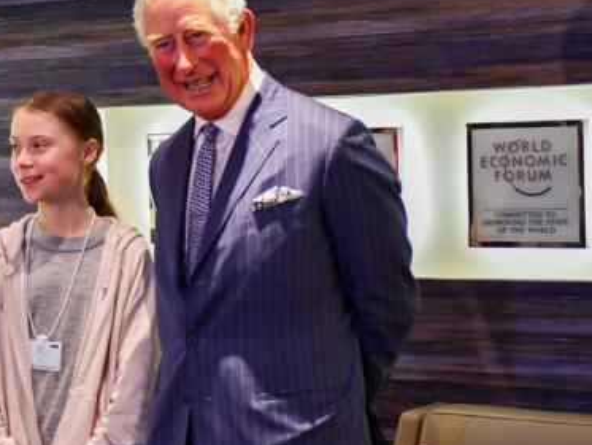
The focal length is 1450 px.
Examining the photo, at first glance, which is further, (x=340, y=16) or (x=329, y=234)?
(x=340, y=16)

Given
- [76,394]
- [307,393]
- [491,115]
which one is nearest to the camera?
[307,393]

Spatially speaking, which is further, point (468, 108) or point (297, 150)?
point (468, 108)

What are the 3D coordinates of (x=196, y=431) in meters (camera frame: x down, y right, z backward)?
(0.37, -0.18, -2.55)

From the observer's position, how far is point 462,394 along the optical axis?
12.7 ft

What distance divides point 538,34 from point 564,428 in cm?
99

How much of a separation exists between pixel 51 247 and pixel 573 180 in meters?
1.33

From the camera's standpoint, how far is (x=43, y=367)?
3.23 meters

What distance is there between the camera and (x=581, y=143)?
12.1 ft

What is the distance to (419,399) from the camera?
3936 millimetres

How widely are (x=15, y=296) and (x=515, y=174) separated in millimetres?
1334

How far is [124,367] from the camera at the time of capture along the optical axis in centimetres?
318

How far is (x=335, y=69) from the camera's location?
3.99 meters

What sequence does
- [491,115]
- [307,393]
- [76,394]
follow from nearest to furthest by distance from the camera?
[307,393] → [76,394] → [491,115]

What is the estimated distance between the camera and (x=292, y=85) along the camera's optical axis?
4.05 m

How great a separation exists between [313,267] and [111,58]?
2.00 metres

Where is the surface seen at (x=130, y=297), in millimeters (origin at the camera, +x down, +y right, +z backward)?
(169, -369, -3234)

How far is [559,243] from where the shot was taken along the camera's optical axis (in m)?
3.73

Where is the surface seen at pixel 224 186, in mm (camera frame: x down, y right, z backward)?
(-63, -126, -2558)

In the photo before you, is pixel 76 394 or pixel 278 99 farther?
pixel 76 394

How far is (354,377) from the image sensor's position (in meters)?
2.57

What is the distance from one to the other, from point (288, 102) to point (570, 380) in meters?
1.48

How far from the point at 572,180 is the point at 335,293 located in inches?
51.2
